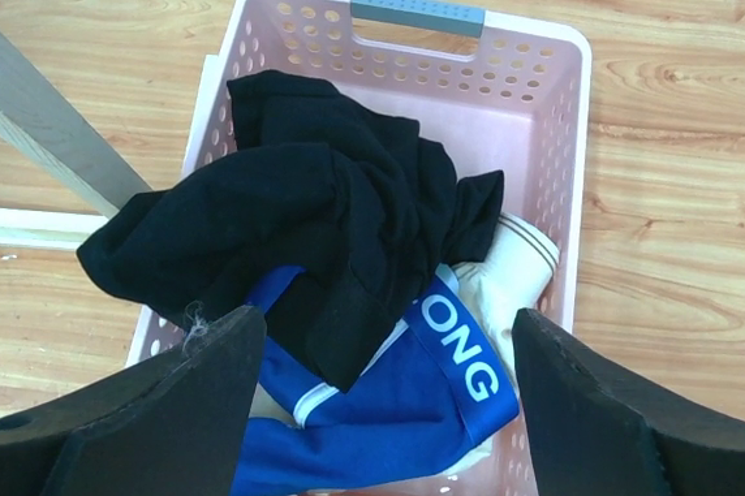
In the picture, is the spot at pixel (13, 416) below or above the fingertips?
below
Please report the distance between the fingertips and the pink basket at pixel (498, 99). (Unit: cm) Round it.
28 centimeters
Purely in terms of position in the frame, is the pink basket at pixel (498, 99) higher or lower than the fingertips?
higher
